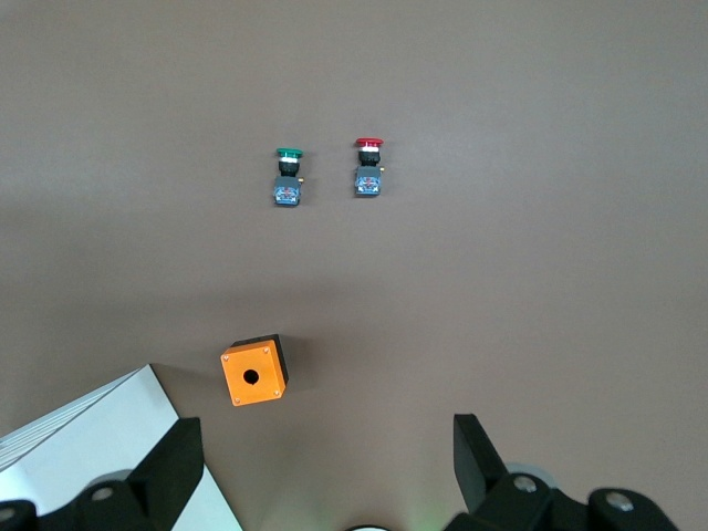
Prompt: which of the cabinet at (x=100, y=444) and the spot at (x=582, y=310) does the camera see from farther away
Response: spot at (x=582, y=310)

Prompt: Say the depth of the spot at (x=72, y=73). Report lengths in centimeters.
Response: 61.3

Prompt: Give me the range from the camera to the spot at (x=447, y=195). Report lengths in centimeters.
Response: 62.4

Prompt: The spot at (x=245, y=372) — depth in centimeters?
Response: 60.6

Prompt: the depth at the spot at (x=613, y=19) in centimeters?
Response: 58.2

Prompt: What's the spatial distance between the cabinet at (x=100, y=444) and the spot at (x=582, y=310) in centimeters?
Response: 67.6

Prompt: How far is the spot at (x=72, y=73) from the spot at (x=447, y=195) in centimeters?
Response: 57.1

